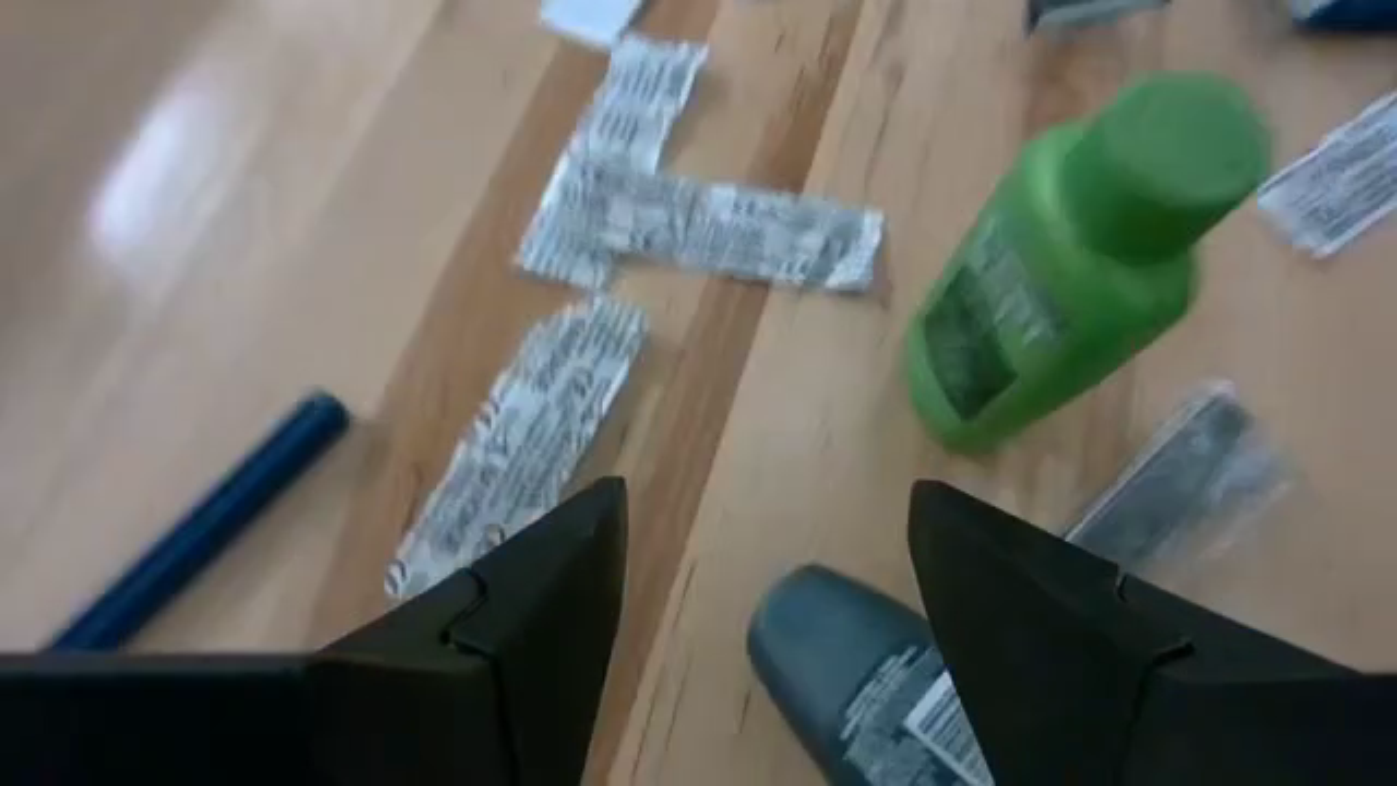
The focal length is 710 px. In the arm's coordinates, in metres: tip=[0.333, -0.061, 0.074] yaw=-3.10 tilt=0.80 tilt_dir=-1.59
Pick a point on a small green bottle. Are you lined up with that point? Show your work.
Small green bottle: pixel (1072, 260)
Spot straight below the gripper: (729, 599)
Gap right in the image ≈ 0.047 m
Gap up in the image ≈ 0.037 m
Image right, in the arm's axes = (cos(yaw), sin(yaw)) = (cos(-3.10), sin(-3.10)) = (-0.999, -0.042)
Image up, in the arm's axes = (-sin(yaw), cos(yaw)) = (0.042, -0.999)
Move = gap right · image right + gap up · image up = 0.047 · (-0.999, -0.042) + 0.037 · (0.042, -0.999) = (-0.045, -0.039) m
Target = tip + move = (0.333, -0.061) + (-0.045, -0.039) = (0.288, -0.100) m
Distance to move = √((-0.045)² + (-0.039)²) = 0.060 m
Lined up (within 0.02 m)? 0.060 ≥ 0.02, so no
